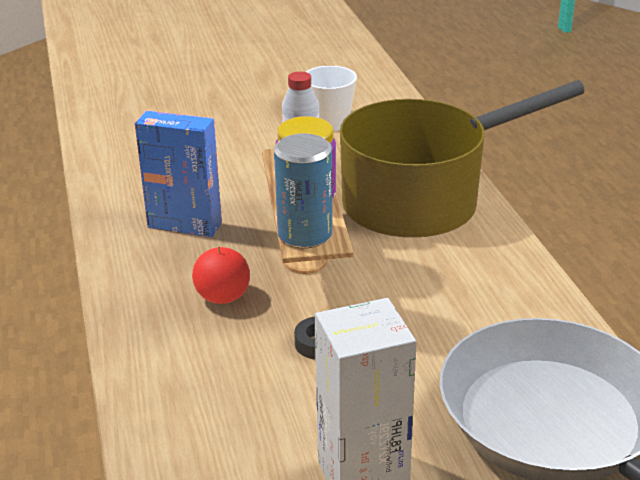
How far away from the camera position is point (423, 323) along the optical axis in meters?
1.282

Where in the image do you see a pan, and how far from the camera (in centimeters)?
[547,399], 115.9 centimeters

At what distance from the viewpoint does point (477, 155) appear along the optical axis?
1424mm

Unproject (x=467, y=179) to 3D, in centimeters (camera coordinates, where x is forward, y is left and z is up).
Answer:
(142.5, -20.0, 8.2)

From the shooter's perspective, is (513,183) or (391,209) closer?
(391,209)

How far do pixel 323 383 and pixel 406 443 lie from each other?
10.0 cm

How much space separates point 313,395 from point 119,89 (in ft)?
2.884

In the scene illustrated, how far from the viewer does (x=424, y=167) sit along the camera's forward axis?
1.379 meters

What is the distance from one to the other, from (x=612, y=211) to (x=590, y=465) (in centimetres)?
218.7

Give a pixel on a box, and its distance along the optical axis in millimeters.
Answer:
(179, 172), 1405 millimeters

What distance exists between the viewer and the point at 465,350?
3.877ft

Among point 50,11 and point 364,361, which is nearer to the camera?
point 364,361

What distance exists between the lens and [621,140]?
3.528 m

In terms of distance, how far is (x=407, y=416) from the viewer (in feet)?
3.267

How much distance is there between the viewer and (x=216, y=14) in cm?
214.8

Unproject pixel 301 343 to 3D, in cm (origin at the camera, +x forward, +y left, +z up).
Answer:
(122.5, 2.2, -12.1)

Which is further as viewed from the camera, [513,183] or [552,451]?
[513,183]

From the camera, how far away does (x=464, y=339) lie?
1184 millimetres

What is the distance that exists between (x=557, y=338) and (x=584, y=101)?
272.6 centimetres
